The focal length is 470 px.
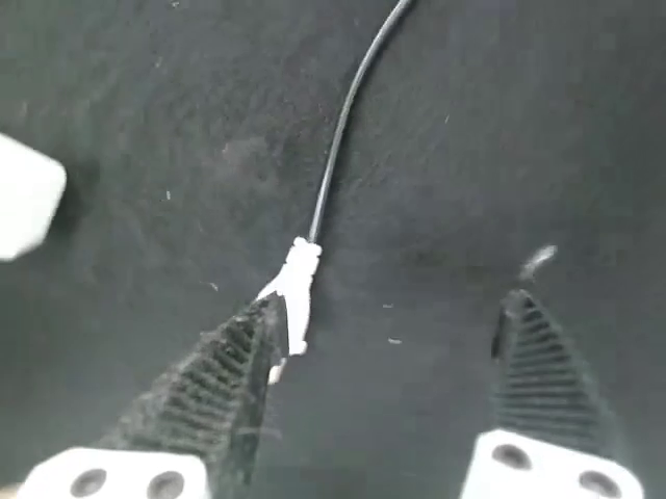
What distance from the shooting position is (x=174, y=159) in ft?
0.533

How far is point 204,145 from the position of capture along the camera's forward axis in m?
0.161

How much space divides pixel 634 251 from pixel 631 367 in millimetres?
52

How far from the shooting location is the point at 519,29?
0.156 m

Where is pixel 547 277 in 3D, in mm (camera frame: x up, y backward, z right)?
(-13, -182, 85)

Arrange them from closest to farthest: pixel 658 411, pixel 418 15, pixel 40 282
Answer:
pixel 418 15
pixel 40 282
pixel 658 411

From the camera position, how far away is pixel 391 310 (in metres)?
0.184

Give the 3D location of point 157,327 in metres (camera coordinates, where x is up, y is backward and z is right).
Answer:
(-0.032, -0.180, -0.064)

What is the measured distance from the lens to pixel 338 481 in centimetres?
20.5

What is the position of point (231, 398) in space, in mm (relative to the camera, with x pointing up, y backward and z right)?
(-30, -91, -18)

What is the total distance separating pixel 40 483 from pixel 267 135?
11.9cm

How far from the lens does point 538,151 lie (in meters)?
0.168

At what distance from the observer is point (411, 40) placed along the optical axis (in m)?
0.155

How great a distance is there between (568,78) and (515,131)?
0.024 meters

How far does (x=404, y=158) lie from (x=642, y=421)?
0.158 m

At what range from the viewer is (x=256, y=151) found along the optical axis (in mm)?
163

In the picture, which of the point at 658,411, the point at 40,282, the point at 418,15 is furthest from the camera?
the point at 658,411

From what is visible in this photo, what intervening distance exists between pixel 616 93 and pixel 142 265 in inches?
7.00

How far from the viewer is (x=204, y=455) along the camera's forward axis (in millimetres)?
79

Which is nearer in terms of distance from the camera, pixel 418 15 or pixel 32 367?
pixel 418 15

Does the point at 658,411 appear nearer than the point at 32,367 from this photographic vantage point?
No

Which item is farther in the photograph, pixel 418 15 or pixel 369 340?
pixel 369 340
